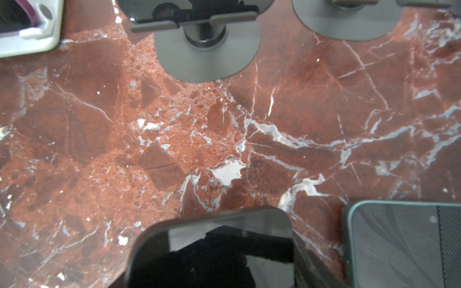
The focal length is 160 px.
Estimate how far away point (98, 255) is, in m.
0.102
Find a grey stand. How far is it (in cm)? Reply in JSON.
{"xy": [204, 52], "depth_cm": 12.4}
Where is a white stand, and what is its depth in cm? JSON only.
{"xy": [31, 40], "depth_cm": 12.4}
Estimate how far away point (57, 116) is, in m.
0.122
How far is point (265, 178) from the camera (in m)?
0.105
